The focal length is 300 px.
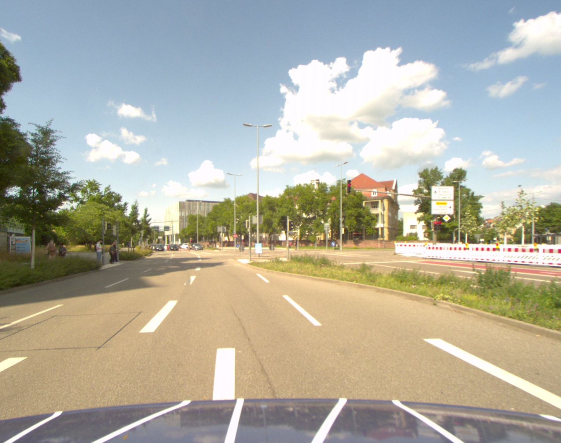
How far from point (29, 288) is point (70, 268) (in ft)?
12.0

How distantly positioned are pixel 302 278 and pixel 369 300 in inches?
171

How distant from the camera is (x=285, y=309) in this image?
7.19 m

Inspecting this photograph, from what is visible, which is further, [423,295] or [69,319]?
[423,295]

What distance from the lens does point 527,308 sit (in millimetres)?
6344

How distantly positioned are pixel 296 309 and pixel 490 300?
4481mm

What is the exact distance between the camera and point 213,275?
14858 millimetres

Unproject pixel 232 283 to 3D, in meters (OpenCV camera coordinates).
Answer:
(-2.00, 2.50, 11.87)

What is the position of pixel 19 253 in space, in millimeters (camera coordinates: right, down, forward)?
(-20486, 2434, 21065)

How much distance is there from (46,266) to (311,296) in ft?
40.9

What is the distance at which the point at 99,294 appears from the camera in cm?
951

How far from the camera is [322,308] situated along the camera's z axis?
7.29m

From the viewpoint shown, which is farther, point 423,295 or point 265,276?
point 265,276

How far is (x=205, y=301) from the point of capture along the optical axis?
8420mm

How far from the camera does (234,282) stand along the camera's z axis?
12080 millimetres

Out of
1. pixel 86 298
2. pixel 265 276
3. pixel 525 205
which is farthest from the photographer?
pixel 525 205

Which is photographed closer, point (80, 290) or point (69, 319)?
point (69, 319)

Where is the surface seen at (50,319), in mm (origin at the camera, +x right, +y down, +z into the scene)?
(-5434, 2277, 6296)

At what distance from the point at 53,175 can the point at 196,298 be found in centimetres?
1019

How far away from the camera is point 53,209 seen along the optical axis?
11.9 metres

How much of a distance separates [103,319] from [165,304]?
1.83m

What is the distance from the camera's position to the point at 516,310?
21.4ft

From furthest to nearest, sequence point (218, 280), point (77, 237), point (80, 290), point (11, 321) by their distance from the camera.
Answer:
point (77, 237), point (218, 280), point (80, 290), point (11, 321)
